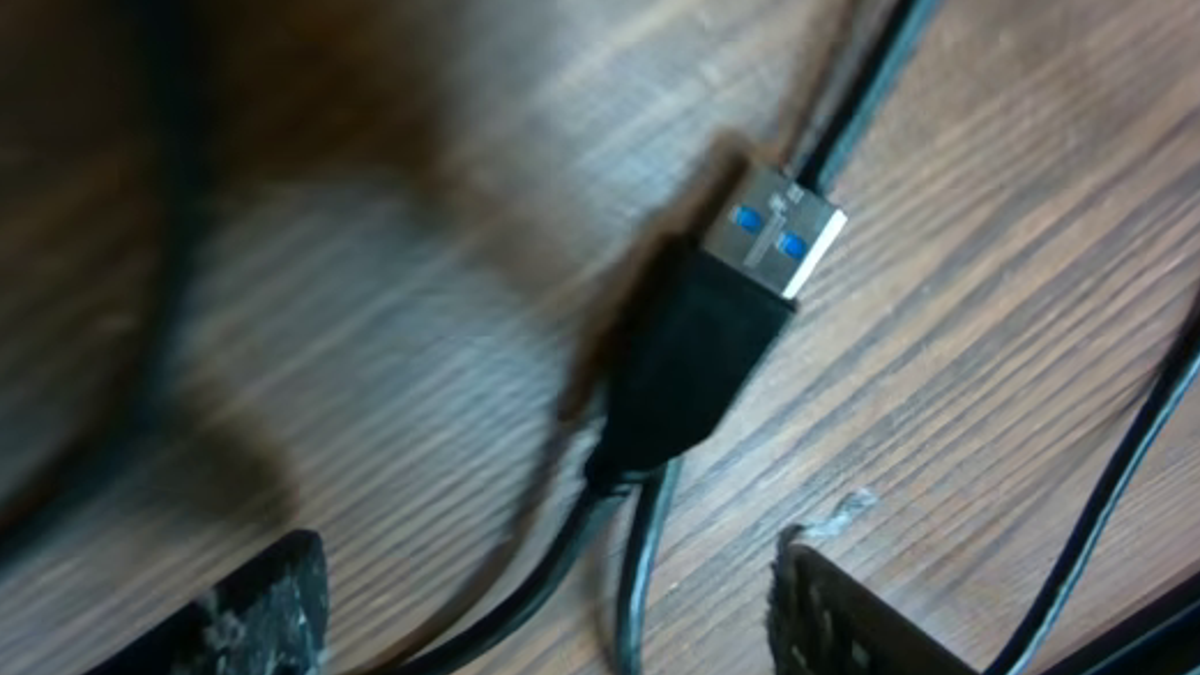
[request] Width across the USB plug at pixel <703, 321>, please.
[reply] 0.018 meters.
